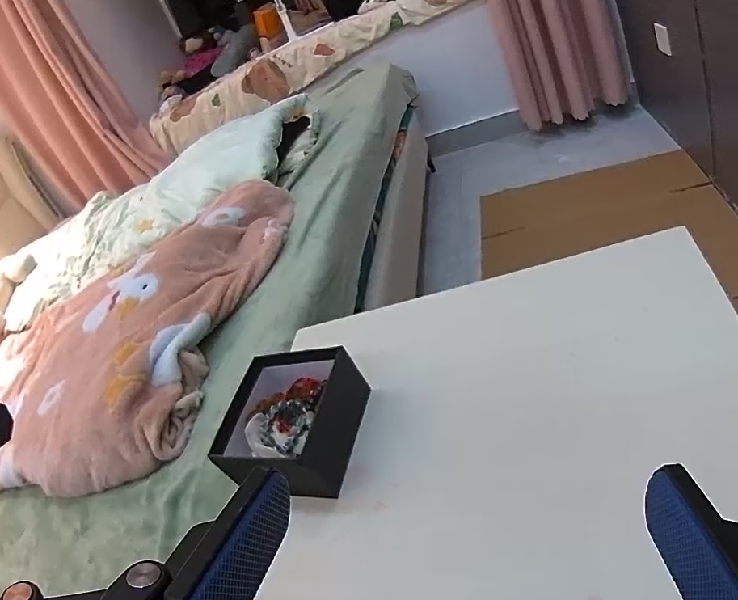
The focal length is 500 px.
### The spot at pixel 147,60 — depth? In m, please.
2.086 m from the camera.

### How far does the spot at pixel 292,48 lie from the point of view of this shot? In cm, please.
That's 168.7 cm.

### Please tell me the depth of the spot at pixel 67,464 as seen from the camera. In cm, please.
The depth is 51.2 cm.

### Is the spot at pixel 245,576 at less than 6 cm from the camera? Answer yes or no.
No

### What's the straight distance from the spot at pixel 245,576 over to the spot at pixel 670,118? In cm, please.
Around 160.5 cm, point to point.

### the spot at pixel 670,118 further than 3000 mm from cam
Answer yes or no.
No

